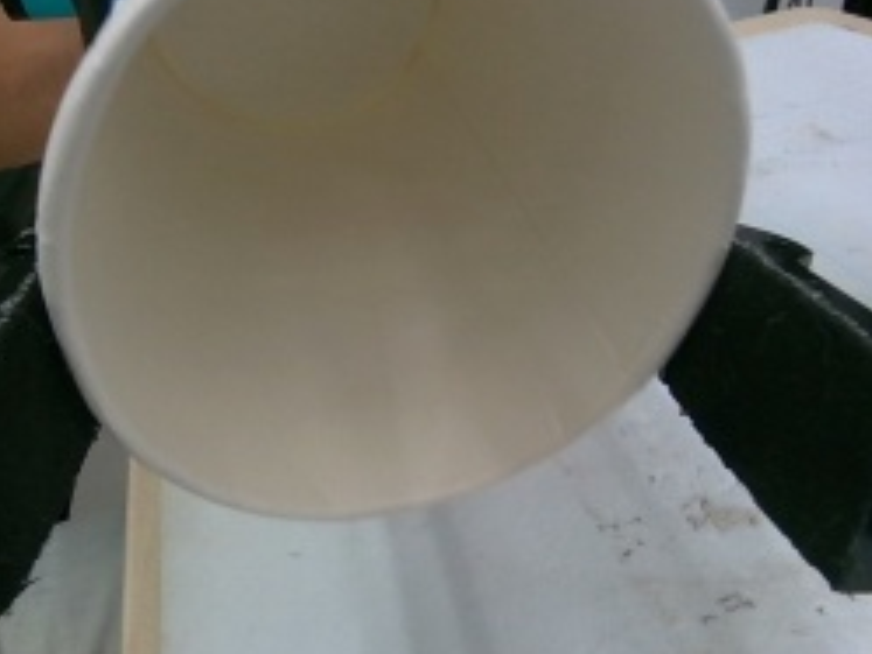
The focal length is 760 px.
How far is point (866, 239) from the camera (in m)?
0.338
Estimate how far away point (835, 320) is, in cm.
7.9
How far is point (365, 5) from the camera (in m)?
0.148
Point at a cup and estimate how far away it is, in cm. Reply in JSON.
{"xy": [376, 204], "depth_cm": 15.3}
